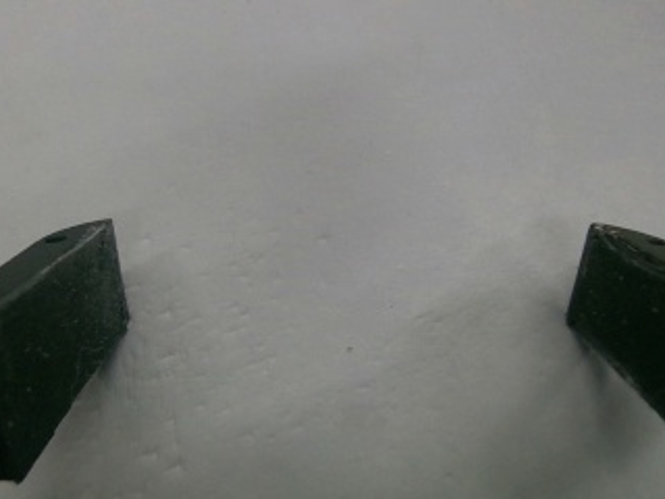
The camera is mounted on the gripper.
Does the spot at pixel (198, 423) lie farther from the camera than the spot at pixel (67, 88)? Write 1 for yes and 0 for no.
0
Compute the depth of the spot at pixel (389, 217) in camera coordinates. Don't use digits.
One hundred thirty-five millimetres
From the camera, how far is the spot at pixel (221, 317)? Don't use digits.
One hundred twenty-three millimetres
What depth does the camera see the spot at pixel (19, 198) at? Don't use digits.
One hundred thirty millimetres
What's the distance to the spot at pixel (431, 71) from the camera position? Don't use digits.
One hundred fifty-four millimetres
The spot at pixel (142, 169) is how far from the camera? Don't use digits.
One hundred thirty-seven millimetres
